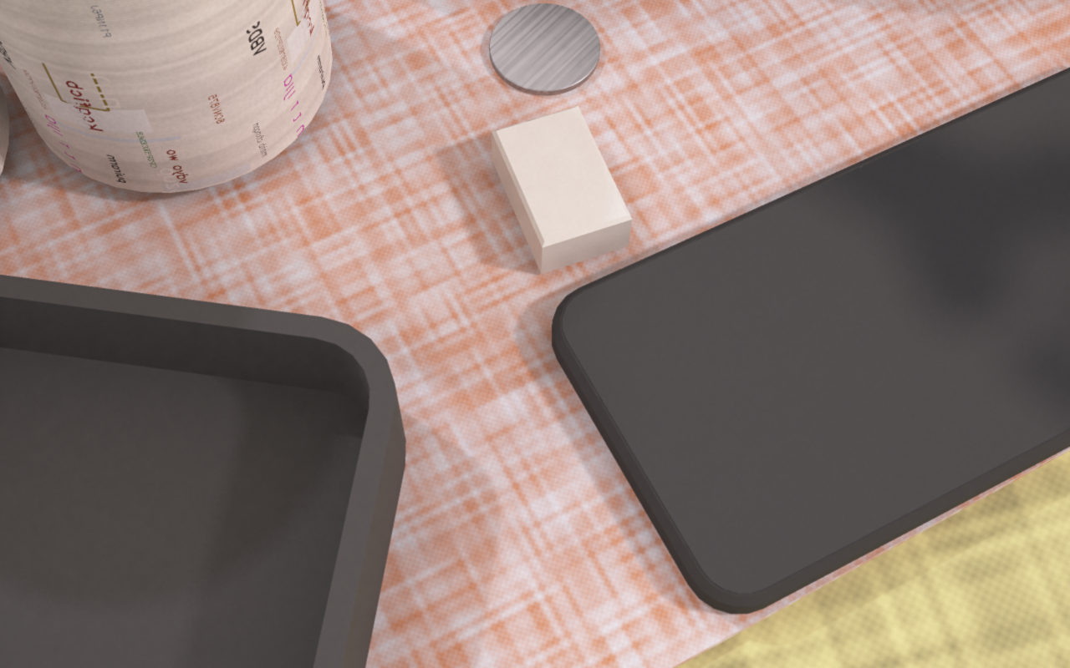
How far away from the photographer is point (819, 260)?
26.5 centimetres

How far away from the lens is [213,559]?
0.24 meters

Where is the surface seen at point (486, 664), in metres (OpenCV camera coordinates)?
(-0.009, 0.060, 0.235)

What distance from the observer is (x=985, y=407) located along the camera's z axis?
251mm

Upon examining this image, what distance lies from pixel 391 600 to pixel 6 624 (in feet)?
0.23

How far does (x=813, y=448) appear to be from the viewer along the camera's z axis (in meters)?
0.25

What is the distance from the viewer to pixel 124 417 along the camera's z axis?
25.3 cm

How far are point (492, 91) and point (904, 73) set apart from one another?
0.308 ft

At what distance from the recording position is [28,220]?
0.28m

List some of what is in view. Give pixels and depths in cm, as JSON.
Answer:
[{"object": "coin", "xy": [544, 49], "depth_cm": 29.6}]

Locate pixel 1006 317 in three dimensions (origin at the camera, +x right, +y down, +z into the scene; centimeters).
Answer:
(9.4, -0.3, 26.0)

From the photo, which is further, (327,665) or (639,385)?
(639,385)

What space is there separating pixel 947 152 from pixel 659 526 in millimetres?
105

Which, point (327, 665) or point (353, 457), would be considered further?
point (353, 457)

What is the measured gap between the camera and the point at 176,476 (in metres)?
0.25

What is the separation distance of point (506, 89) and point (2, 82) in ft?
0.37

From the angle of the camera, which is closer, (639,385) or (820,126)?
(639,385)

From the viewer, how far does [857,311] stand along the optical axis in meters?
0.26
